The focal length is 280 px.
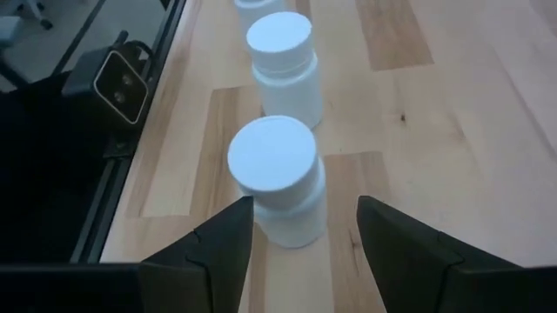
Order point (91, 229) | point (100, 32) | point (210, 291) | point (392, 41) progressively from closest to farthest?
1. point (210, 291)
2. point (91, 229)
3. point (392, 41)
4. point (100, 32)

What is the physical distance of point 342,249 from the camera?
0.504 feet

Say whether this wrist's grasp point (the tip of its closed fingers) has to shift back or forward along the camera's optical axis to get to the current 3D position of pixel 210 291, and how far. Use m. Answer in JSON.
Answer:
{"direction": "back", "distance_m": 0.048}

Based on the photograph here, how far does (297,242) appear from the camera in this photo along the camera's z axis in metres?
0.150

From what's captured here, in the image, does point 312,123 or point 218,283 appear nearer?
point 218,283

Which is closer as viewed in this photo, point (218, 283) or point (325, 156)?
point (218, 283)

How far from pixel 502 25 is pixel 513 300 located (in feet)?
0.857

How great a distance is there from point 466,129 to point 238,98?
6.38 inches

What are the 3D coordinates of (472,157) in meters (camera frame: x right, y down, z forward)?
(0.116, 0.000, 0.169)

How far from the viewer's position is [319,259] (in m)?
0.153

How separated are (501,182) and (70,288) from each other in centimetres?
19.6

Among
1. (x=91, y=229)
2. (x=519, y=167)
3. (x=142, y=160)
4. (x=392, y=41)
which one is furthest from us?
(x=392, y=41)

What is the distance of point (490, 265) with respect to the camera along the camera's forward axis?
5.7cm

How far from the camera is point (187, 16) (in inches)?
12.15

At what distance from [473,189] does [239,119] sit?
158 mm

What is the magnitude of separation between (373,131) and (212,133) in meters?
0.116

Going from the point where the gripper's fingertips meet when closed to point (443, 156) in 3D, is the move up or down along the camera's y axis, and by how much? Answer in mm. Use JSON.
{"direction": "up", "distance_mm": 19}

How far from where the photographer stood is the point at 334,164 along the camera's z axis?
182mm

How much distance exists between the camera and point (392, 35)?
23.8cm

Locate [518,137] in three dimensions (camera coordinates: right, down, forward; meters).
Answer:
(0.146, -0.013, 0.170)

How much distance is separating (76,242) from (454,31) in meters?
0.322

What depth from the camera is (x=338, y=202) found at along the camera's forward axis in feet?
0.552

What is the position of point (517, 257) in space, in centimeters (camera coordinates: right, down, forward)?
(11.7, 4.9, 13.8)

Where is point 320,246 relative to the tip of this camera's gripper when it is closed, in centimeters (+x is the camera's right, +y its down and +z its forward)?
(1.3, 3.0, 4.7)

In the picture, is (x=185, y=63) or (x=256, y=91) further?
(x=185, y=63)

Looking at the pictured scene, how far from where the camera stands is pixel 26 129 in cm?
48.4

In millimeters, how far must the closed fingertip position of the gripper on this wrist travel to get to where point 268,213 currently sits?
17
